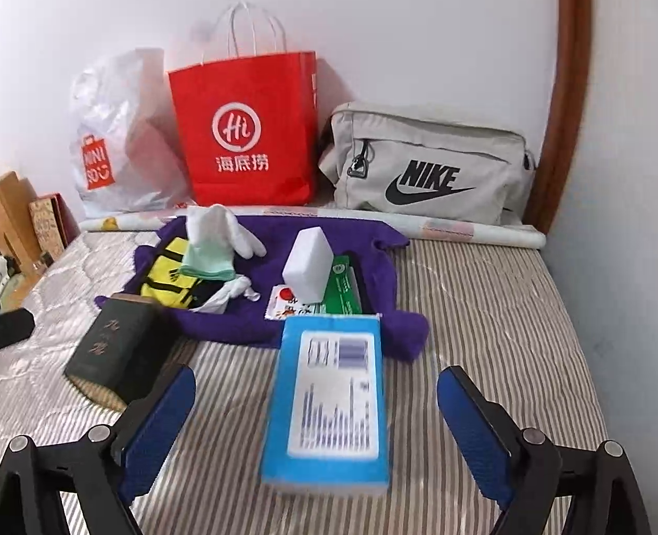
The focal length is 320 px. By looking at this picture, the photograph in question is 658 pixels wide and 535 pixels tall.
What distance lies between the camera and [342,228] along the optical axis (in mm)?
469

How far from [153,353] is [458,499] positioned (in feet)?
1.082

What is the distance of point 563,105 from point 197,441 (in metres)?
0.779

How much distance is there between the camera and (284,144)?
0.488 meters

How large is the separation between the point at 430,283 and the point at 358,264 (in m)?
0.103

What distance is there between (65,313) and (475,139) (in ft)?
2.305

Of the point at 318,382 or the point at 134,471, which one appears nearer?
the point at 134,471

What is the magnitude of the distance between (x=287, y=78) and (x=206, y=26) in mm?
236

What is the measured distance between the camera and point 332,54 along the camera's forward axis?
484 mm

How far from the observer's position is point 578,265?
48.9cm

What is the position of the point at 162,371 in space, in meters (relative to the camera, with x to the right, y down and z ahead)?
(-0.183, 0.113, 0.305)

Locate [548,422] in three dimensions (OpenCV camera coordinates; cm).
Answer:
(23.4, 16.1, 25.0)

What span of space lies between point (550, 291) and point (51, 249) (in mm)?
1266

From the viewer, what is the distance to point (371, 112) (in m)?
0.459

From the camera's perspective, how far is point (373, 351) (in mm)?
264

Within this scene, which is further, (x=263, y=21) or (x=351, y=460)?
(x=263, y=21)

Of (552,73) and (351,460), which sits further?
(552,73)

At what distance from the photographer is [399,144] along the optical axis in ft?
1.513

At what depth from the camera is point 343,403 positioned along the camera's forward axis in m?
0.226

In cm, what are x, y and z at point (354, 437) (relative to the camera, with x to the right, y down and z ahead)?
(1.9, 12.0, 20.5)

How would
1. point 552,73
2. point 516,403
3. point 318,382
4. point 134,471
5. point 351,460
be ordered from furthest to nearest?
point 552,73 → point 516,403 → point 318,382 → point 351,460 → point 134,471

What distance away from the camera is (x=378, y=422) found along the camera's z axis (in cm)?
21.4

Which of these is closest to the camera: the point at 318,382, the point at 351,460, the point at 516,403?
the point at 351,460
